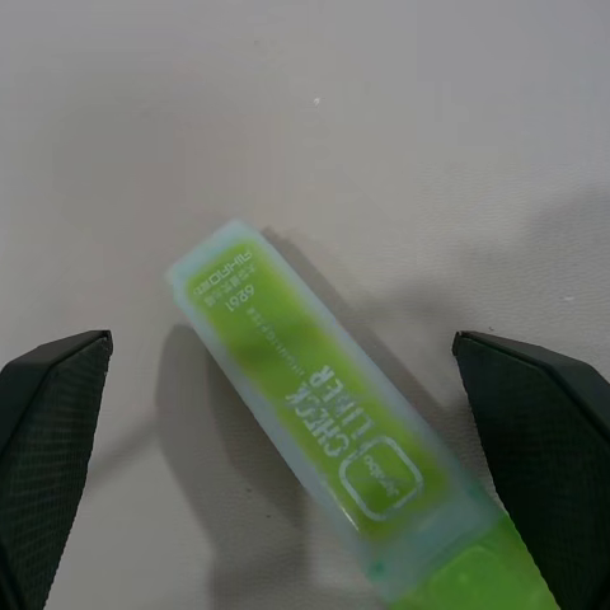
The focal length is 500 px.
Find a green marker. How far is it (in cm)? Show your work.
Location: (311, 426)
Opposite edges: (305, 488), (407, 403)
Size in the image = √((407 - 305)² + (488 - 403)²) = 133 px
Actual size ≈ 2.4 cm
Distance from the camera = focal length × actual size / size in the image = 500 × 2.4 / 133 = 9.0 cm
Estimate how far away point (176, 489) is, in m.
0.11
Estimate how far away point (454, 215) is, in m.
0.11
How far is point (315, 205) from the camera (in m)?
0.12
